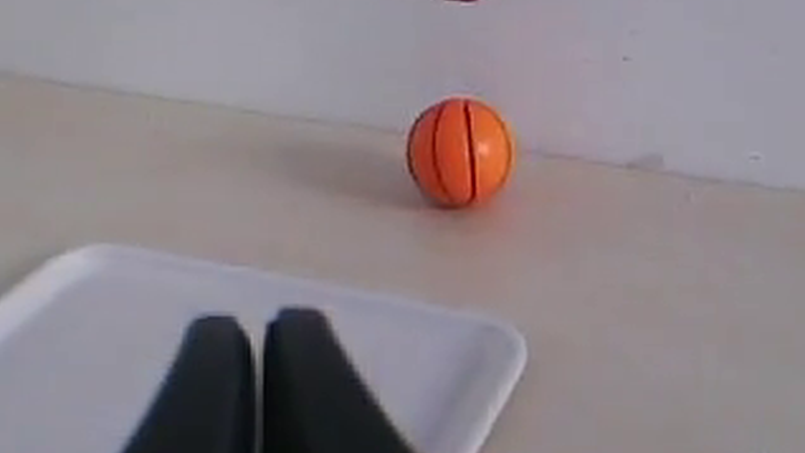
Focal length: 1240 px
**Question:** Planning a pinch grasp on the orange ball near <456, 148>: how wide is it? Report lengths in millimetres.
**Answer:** Approx. 58 mm

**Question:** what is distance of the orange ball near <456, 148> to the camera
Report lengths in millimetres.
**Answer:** Approx. 704 mm

